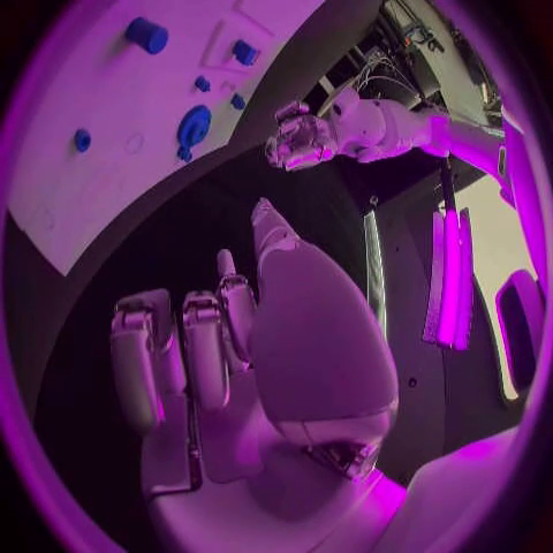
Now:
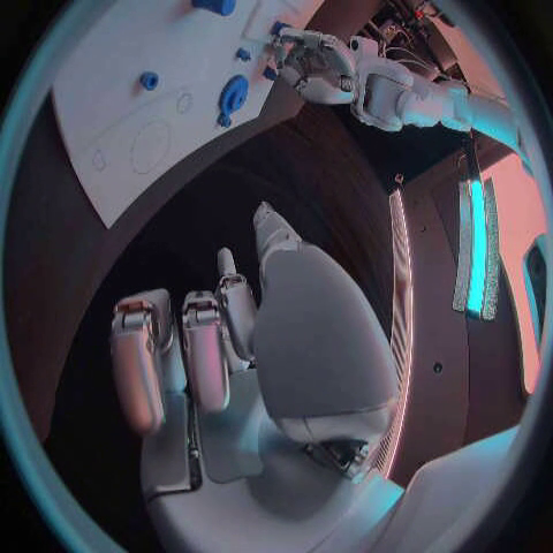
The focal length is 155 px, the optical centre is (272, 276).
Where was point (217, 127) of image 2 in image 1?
[177, 160]
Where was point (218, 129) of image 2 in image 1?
[178, 162]
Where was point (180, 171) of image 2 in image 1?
[137, 208]
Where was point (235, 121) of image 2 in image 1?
[197, 153]
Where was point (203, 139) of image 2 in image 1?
[160, 176]
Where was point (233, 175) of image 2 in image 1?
[198, 207]
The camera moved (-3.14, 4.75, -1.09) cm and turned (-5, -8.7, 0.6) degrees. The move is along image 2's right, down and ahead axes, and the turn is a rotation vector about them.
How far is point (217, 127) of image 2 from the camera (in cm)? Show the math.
Same point in image 1: (177, 160)
Lens distortion: too large to triangulate
Depth ≈ 23.0 cm
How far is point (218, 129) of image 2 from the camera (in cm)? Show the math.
Same point in image 1: (178, 162)
Lens distortion: too large to triangulate
Depth ≈ 23.8 cm
